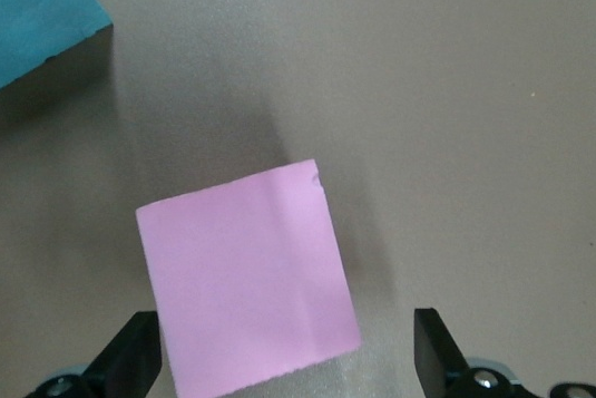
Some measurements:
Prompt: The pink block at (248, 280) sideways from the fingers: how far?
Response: left: 0.4 inches

